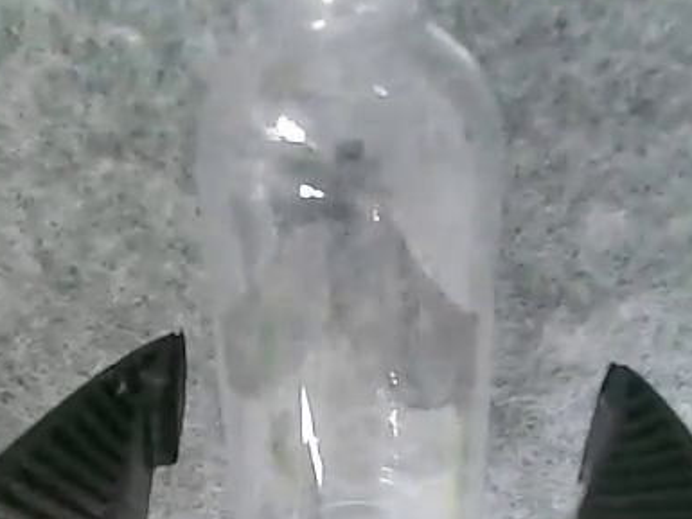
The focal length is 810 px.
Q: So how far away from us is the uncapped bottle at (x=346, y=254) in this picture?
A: Approximately 12.8 cm.
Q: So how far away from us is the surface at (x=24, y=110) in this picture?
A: Approximately 12.9 cm.
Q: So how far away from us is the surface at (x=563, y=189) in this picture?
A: Approximately 14.1 cm.
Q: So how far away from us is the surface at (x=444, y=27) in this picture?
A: Approximately 12.7 cm.
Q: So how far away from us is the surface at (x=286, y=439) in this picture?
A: Approximately 14.7 cm.
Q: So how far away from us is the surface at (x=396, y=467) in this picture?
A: Approximately 15.0 cm.
